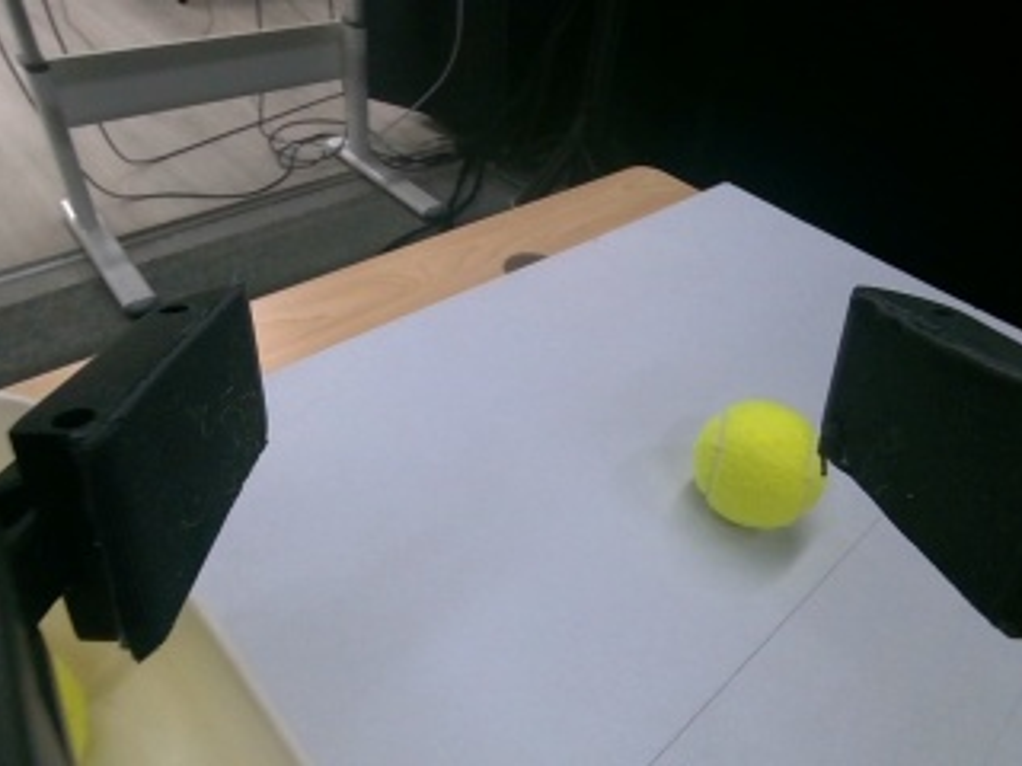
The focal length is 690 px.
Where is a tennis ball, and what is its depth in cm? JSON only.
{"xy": [758, 454], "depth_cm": 33.7}
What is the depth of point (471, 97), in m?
1.92
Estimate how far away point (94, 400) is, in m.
0.07
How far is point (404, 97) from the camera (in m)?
2.00
